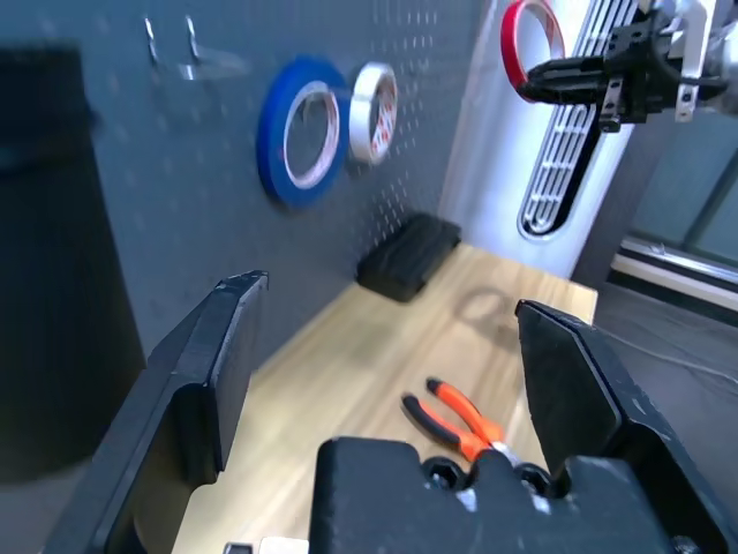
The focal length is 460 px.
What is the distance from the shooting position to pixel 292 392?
450 millimetres

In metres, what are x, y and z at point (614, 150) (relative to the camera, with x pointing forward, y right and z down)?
(0.956, 0.531, -0.275)

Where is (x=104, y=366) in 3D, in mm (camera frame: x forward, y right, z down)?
(146, -83, 28)

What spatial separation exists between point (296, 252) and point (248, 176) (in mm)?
116

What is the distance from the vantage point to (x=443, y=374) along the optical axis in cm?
49.3

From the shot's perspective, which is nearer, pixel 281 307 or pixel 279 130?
pixel 279 130

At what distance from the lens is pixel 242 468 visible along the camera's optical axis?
0.380 meters

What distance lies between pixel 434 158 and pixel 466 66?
0.509 feet

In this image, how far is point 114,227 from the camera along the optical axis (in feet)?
0.839

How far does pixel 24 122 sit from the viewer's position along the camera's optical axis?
0.107 meters

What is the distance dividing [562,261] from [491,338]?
667 millimetres

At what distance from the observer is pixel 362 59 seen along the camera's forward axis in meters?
0.430

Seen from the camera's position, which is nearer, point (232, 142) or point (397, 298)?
point (232, 142)

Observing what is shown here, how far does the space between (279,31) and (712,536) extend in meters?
0.347

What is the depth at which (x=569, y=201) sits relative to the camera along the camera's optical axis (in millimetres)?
1021

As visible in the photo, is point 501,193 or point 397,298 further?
point 501,193

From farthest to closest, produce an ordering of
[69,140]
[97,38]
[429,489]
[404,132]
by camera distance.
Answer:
[404,132], [97,38], [69,140], [429,489]

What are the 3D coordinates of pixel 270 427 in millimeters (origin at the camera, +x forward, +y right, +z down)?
(415, -85, 134)

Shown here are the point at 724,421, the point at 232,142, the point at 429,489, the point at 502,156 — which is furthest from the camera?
the point at 724,421

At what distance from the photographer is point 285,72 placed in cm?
33.0

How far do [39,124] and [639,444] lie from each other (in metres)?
0.146

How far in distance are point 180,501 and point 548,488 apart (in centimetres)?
6.3

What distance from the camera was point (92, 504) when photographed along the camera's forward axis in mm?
60
